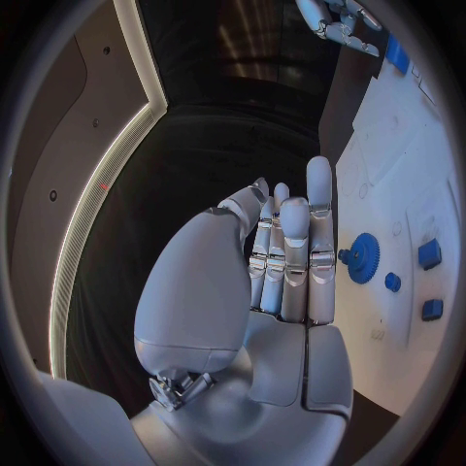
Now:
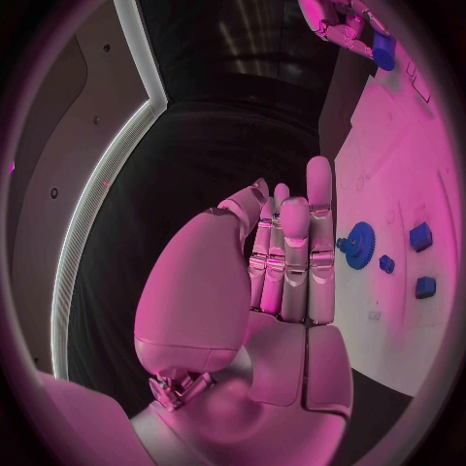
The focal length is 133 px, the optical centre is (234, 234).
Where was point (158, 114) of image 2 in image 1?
[158, 117]
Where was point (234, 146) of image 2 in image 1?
[233, 150]
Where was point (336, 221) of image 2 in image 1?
[337, 229]
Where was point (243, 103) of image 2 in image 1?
[242, 107]
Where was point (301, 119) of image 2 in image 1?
[301, 123]
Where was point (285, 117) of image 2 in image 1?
[285, 121]
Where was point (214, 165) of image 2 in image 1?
[212, 170]
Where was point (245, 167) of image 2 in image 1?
[244, 172]
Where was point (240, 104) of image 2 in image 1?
[239, 108]
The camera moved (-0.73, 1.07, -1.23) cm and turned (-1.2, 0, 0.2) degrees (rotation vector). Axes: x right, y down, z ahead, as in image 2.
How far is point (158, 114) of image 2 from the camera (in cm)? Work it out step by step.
In image 1: (158, 117)
Lens distortion: too large to triangulate
Depth ≈ 109.2 cm
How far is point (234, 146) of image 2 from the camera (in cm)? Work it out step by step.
In image 1: (233, 150)
Lens distortion: too large to triangulate
Depth ≈ 81.5 cm
